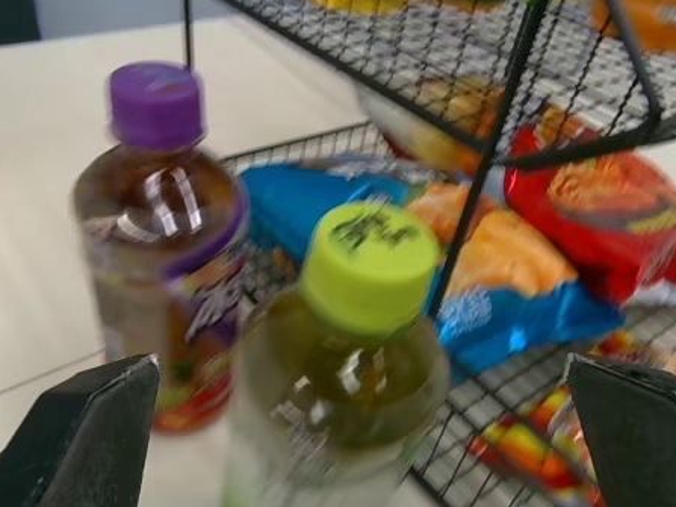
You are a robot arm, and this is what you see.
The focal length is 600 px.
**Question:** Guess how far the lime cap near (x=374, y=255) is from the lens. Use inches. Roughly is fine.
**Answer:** 5 inches

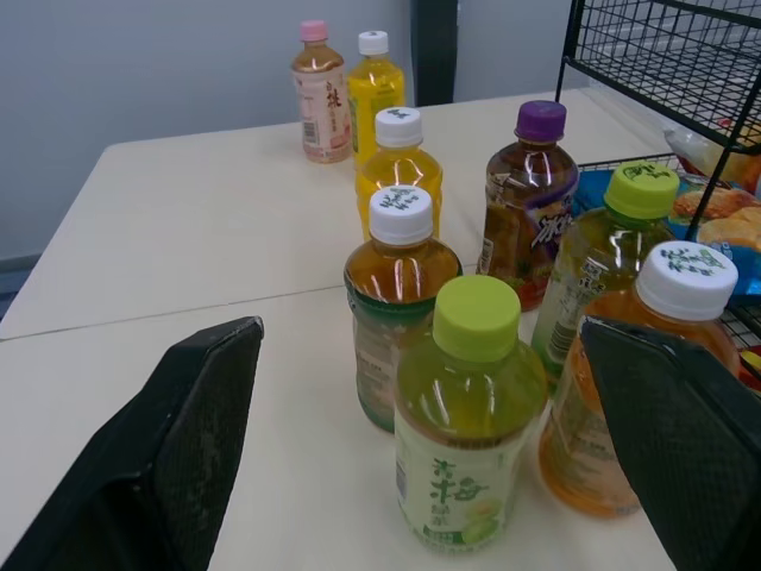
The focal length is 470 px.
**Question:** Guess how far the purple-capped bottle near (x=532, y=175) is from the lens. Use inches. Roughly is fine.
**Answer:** 12 inches

